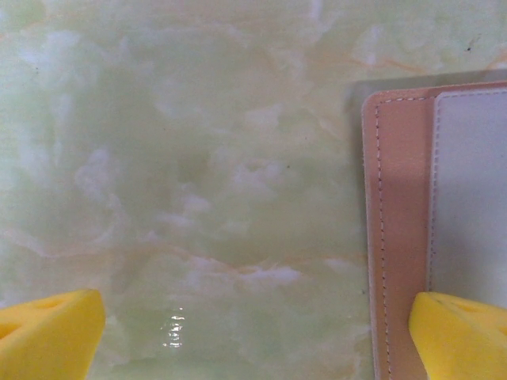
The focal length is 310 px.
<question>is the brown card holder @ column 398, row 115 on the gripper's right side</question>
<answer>Yep</answer>
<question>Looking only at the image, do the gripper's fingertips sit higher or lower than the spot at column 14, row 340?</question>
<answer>Higher</answer>
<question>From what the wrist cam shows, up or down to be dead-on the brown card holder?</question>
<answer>up</answer>
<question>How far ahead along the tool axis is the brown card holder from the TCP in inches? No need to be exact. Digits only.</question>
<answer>1</answer>
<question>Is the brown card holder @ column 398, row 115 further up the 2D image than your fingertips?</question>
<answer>Yep</answer>
